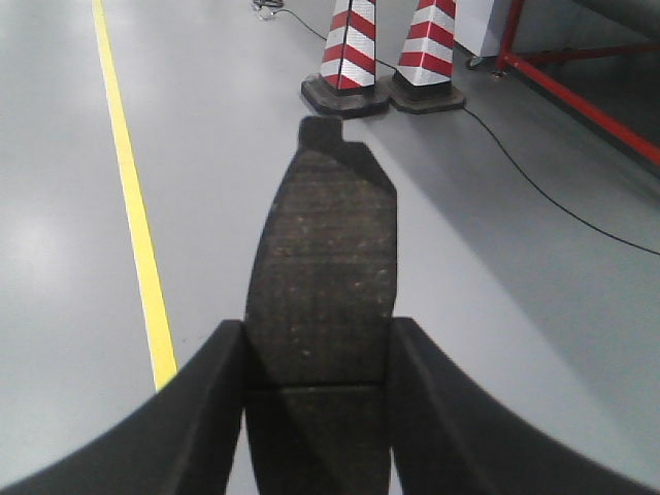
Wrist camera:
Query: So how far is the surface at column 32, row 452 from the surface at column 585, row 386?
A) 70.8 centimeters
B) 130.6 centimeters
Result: B) 130.6 centimeters
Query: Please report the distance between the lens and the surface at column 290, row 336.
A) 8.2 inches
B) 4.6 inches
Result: B) 4.6 inches
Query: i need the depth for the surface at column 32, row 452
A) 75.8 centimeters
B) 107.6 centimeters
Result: B) 107.6 centimeters
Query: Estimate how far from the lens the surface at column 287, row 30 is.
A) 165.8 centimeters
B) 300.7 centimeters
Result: B) 300.7 centimeters
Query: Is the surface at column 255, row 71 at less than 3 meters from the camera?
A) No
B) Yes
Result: B) Yes
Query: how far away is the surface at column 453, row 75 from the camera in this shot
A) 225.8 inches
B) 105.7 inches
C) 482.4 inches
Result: B) 105.7 inches
